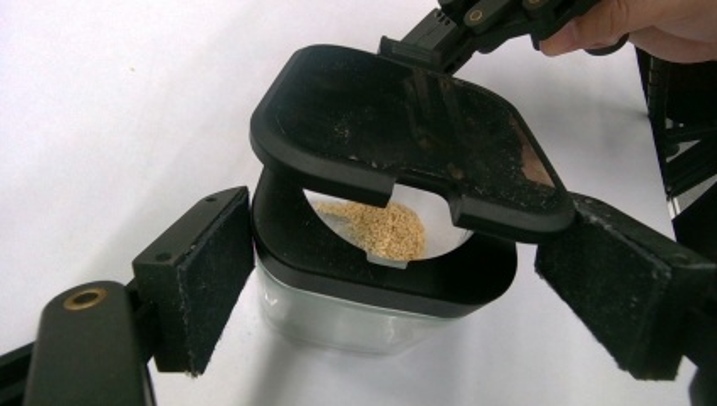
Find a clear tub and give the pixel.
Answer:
[372,312]

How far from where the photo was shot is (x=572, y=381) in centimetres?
17.4

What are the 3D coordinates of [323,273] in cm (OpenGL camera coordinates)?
(-0.8, -1.5, -8.0)

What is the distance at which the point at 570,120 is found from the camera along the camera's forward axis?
271 millimetres

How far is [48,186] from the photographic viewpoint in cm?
17.0

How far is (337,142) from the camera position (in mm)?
76

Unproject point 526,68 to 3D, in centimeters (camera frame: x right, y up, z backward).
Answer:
(13.5, 10.8, -29.3)

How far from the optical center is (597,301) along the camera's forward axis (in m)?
0.081

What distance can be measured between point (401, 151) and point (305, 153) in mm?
21

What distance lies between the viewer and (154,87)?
21.2 cm

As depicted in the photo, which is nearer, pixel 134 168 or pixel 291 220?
pixel 291 220

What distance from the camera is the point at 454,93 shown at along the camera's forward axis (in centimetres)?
10.1

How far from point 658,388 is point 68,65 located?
0.359 meters

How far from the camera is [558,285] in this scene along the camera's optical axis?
0.308ft

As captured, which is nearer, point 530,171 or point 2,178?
point 530,171

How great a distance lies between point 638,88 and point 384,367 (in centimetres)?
32.1

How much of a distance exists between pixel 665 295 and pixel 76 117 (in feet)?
0.812

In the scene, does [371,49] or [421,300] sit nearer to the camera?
[421,300]
